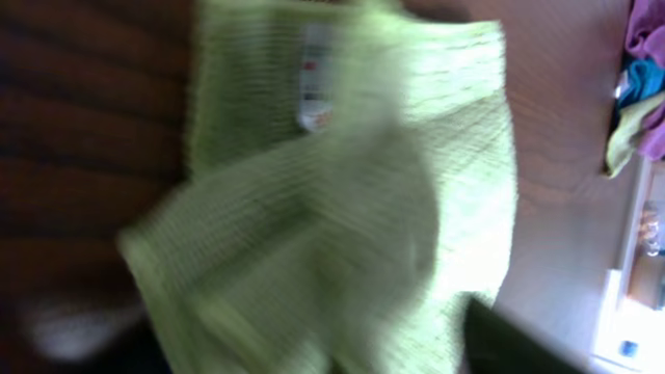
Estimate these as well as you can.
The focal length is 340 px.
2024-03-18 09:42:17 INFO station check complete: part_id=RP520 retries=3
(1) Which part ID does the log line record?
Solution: RP520
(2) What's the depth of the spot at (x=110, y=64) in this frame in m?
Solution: 0.072 m
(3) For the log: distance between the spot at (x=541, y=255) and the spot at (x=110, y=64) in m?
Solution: 0.386 m
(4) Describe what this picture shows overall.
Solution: A pale green piece of fabric is seen close up and partly folded over on a dark brown wooden surface. More fabric lies in a pile near the upper right corner, and there is a bright area at the lower right. Parts of the picture are blurred, including dark shapes along the bottom edge.
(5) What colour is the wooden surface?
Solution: Dark brown
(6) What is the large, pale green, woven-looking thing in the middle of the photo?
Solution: It is a piece of cloth, partly folded over.
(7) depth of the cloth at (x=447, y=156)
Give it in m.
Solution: 0.111 m
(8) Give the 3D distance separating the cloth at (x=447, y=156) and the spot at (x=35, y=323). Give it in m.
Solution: 0.114 m
